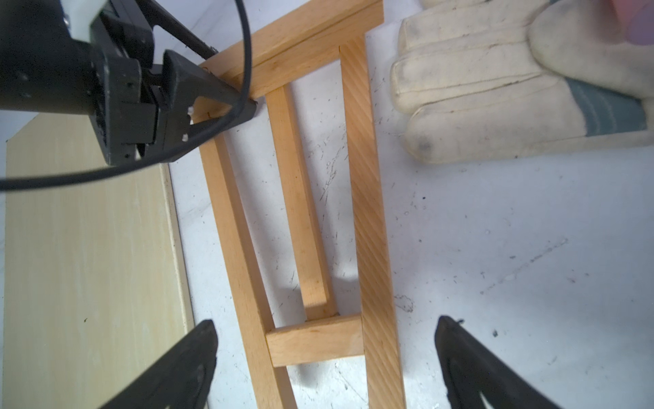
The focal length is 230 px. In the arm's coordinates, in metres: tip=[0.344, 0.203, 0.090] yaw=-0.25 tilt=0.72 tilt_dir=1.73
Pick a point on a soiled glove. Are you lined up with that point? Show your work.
Soiled glove: pixel (495, 88)
Where the gripper would land if lowered straight down: (357, 296)
Gap right in the picture: about 0.092 m
Gap up in the picture: about 0.125 m
Picture right, in the arm's axes = (cos(yaw), sin(yaw)) = (cos(-0.25), sin(-0.25)) = (0.969, -0.247)
Picture up, in the arm's axes = (-sin(yaw), cos(yaw)) = (0.247, 0.969)
Move = gap right * picture right + gap up * picture up = 0.092 * (0.969, -0.247) + 0.125 * (0.247, 0.969) = (0.120, 0.098) m
New position = tip + move = (0.344, 0.203) + (0.120, 0.098) = (0.464, 0.301) m
Distance to move = sqrt(0.120^2 + 0.098^2) = 0.155 m
Lined up (within 0.02 m)? 0.155 >= 0.02, so no
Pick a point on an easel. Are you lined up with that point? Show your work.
Easel: pixel (366, 212)
Where the gripper would land if lowered straight down: (357, 296)
Gap right in the picture: about 0.011 m
Gap up in the picture: about 0.052 m
Picture right, in the arm's axes = (cos(yaw), sin(yaw)) = (cos(-0.25), sin(-0.25)) = (0.969, -0.247)
Picture up, in the arm's axes = (-sin(yaw), cos(yaw)) = (0.247, 0.969)
Move = gap right * picture right + gap up * picture up = 0.011 * (0.969, -0.247) + 0.052 * (0.247, 0.969) = (0.024, 0.048) m
New position = tip + move = (0.344, 0.203) + (0.024, 0.048) = (0.368, 0.251) m
Distance to move = sqrt(0.024^2 + 0.048^2) = 0.054 m
Lined up (within 0.02 m)? 0.054 >= 0.02, so no
